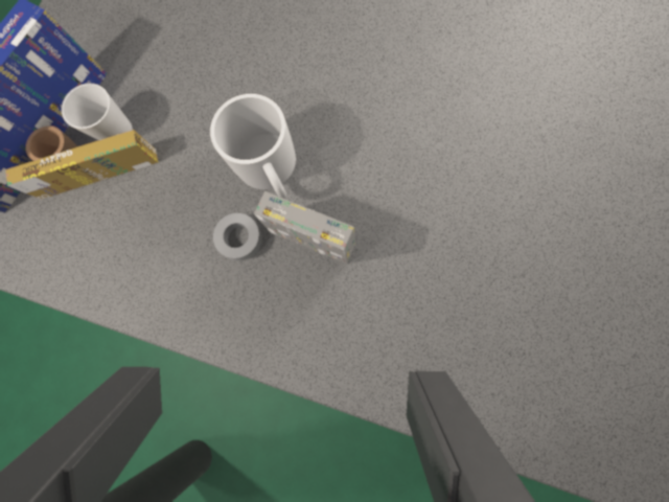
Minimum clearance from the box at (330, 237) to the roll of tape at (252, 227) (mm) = 11
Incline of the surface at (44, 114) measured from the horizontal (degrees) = 90
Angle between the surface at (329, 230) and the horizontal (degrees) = 0
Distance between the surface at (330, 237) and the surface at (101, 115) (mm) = 377
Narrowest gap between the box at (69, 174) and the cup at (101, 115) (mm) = 15
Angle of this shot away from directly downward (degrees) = 12
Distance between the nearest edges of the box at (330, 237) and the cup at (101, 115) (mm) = 231
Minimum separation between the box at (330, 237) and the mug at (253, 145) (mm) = 9
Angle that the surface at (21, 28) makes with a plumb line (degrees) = 89
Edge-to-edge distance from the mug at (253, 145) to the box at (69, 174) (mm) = 104
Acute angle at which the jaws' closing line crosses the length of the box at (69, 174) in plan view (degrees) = 18
